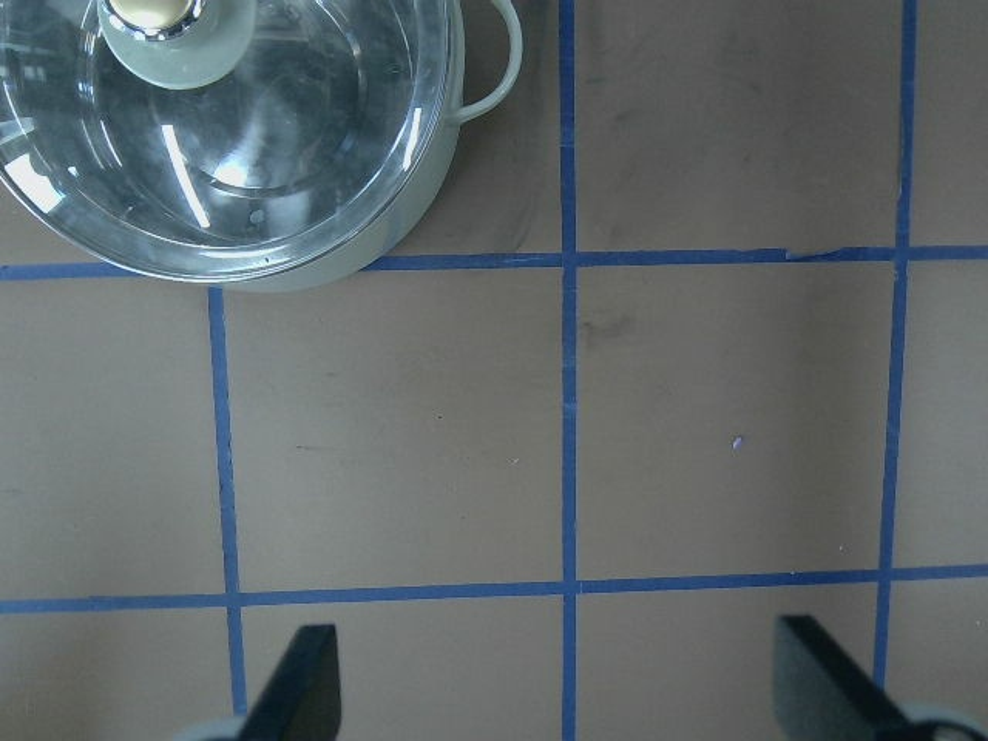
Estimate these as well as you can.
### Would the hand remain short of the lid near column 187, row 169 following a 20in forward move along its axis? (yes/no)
No

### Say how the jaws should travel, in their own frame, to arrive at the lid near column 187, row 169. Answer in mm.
Go 176mm left, 144mm up and 230mm forward.

